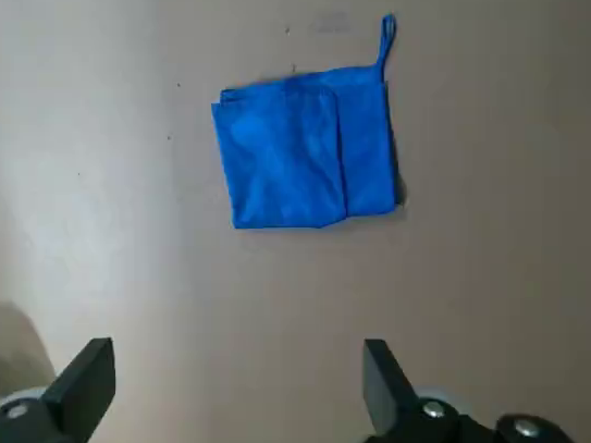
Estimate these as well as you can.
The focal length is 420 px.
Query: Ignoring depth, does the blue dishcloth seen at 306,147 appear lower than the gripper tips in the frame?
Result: no
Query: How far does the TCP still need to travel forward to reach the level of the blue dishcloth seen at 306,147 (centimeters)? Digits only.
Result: 27.2
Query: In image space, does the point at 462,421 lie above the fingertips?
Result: no
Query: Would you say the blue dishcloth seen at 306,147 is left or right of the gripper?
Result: right
